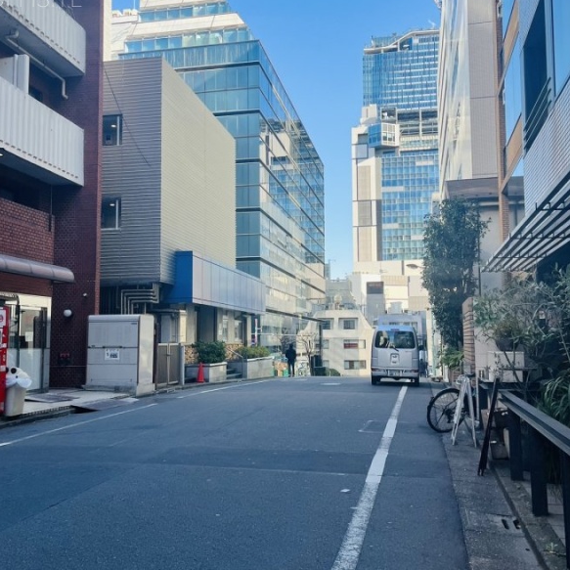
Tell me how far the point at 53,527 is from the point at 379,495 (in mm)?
3248

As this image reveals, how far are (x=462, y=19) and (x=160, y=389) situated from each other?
23.7 meters

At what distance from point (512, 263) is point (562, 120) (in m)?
3.51

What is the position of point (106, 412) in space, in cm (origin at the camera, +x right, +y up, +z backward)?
(-420, -299, -1447)

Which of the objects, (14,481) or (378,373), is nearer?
(14,481)

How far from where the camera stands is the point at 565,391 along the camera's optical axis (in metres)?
6.76

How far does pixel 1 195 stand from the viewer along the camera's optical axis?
19.4 metres

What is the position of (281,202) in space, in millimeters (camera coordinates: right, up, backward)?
(-344, 7190, -54041)

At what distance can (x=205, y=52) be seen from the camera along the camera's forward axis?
155 feet

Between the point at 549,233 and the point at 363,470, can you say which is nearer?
the point at 363,470

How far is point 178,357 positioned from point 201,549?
1837cm

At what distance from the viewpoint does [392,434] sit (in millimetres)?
10539

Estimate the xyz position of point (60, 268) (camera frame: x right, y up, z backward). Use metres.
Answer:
(-6.47, 0.48, -17.76)

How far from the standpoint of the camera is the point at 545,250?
11313 millimetres

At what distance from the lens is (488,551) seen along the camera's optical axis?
4913mm

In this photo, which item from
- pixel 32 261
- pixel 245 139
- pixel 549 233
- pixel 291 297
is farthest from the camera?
pixel 291 297

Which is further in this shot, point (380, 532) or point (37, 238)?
point (37, 238)

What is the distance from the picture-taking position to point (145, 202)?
78.7 ft

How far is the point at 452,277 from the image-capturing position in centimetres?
2103

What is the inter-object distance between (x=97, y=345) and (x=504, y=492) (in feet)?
50.3

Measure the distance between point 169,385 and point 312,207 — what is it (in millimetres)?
51617

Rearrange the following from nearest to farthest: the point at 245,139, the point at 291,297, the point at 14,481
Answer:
1. the point at 14,481
2. the point at 245,139
3. the point at 291,297

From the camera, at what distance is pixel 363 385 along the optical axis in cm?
2259
